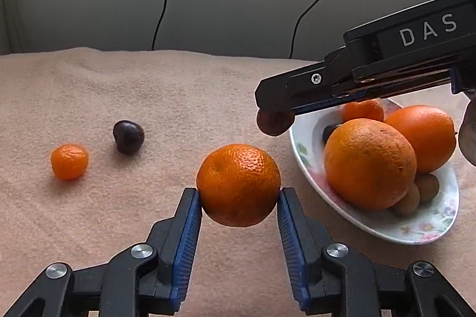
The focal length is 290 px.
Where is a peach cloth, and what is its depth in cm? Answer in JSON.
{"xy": [50, 100], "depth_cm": 22.1}
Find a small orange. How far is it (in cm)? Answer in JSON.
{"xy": [238, 181], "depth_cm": 11.0}
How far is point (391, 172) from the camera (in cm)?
17.2
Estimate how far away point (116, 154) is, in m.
0.20
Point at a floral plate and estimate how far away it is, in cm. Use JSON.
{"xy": [434, 217], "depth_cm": 19.3}
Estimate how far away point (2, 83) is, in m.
0.22
